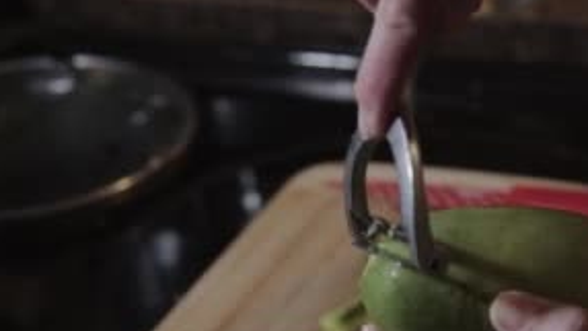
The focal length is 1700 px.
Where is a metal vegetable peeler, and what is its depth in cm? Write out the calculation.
Location: (408, 194)
Endpoints: (381, 138), (416, 268)
Span in the image = √((416 − 381)² + (268 − 138)²) = 135 px
True span ≈ 5.0 cm
Distance from the camera = focal length × true span ÷ span in the image = 1700 × 5.0 ÷ 135 = 63.0 cm
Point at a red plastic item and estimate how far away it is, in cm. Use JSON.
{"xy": [562, 200], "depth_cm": 88.8}
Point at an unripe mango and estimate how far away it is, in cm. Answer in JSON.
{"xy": [492, 270], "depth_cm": 64.5}
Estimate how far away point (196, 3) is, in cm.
110.8
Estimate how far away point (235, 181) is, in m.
0.984
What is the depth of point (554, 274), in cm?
64.6
